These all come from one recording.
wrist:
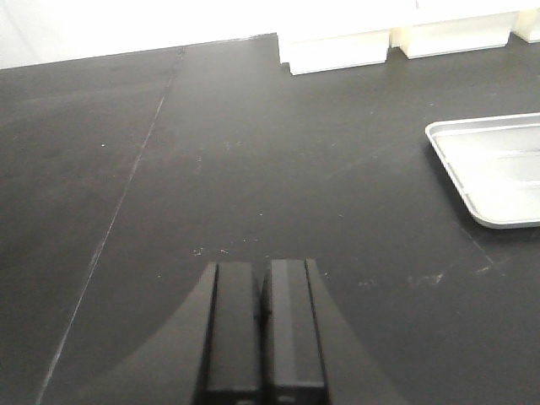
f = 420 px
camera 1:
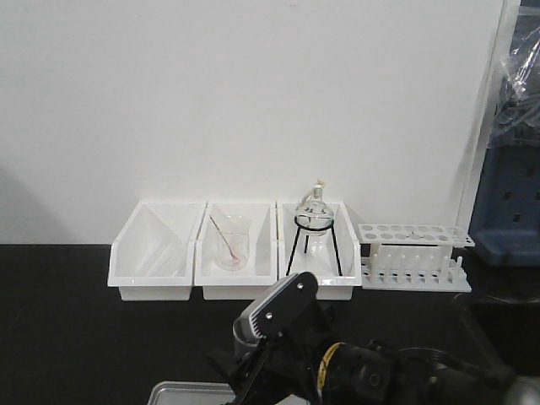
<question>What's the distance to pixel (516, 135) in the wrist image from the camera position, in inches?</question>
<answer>15</answer>
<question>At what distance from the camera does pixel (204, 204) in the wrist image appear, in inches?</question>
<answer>15</answer>
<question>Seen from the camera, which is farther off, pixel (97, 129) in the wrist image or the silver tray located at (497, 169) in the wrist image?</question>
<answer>pixel (97, 129) in the wrist image</answer>
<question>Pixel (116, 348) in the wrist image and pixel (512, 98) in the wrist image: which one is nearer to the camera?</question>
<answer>pixel (116, 348) in the wrist image</answer>
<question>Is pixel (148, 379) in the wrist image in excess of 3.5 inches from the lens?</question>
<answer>no</answer>
